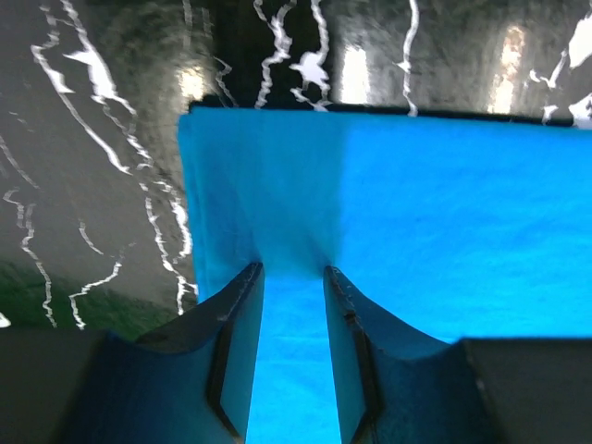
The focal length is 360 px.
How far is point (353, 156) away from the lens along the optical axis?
12.7 centimetres

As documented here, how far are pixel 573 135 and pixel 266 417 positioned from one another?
0.213 metres

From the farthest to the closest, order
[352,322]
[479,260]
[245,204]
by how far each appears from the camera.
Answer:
[479,260] > [245,204] > [352,322]

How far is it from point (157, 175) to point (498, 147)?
121 mm

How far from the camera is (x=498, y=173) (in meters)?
0.131

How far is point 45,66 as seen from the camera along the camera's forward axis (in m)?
0.106

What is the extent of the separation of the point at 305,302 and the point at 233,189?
0.067 meters

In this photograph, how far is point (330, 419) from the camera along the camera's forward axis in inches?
8.77

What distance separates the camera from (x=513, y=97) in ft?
0.389

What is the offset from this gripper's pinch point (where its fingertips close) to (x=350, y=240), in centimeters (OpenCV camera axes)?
(2.3, -1.3, -0.1)

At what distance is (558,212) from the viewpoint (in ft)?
0.463

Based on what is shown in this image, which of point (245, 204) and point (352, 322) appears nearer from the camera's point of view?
point (352, 322)

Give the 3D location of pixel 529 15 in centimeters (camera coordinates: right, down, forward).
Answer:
(6.8, -6.2, 10.5)

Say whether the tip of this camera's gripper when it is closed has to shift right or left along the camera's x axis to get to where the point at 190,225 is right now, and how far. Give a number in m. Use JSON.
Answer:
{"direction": "left", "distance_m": 0.040}

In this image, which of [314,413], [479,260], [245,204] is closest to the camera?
[245,204]

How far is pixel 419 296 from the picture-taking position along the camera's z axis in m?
0.167

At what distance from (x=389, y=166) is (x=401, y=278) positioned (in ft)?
0.186

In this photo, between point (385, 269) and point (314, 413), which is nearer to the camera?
point (385, 269)

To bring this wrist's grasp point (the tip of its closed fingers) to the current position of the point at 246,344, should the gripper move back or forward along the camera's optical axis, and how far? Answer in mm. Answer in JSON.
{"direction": "back", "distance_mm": 50}

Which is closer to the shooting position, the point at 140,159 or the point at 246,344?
the point at 246,344

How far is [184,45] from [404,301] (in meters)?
0.137

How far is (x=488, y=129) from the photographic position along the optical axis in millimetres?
122

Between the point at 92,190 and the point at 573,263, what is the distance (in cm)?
19.9

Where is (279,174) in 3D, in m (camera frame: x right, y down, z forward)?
(-0.006, -0.018, 0.129)

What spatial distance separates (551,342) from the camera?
0.034 meters

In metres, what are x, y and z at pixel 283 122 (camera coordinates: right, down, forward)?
(-0.005, -0.034, 0.119)

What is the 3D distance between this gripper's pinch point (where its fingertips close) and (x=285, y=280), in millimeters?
12
